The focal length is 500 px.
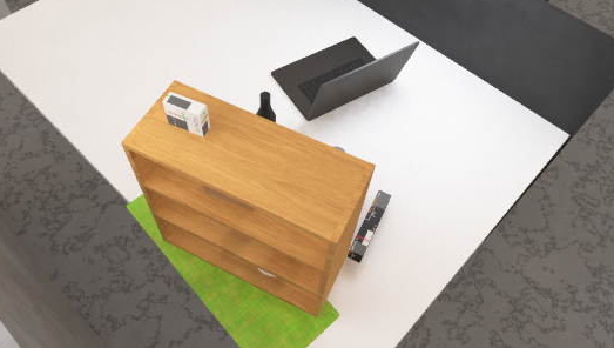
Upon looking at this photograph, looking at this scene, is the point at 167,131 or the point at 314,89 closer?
the point at 167,131

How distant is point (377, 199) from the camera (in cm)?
144.0

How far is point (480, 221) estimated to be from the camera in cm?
147.6

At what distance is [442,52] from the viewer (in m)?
1.824

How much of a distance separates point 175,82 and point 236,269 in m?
0.528

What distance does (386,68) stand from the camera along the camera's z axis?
158.7 centimetres

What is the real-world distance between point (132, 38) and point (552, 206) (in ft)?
6.673

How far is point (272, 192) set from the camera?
95.3 centimetres

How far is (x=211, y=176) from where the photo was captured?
0.963 metres

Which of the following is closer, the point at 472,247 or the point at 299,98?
the point at 472,247

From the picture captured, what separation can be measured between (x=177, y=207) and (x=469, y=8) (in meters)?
1.111

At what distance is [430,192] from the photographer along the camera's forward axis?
151.8 cm

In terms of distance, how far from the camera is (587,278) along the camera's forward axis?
2274mm

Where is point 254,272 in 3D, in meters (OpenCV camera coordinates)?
(-0.141, 0.260, 1.338)

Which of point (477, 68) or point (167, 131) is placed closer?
point (167, 131)

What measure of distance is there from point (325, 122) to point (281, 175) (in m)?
0.692

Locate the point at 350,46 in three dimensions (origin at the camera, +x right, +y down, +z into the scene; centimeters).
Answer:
(15.5, -45.7, 180.8)
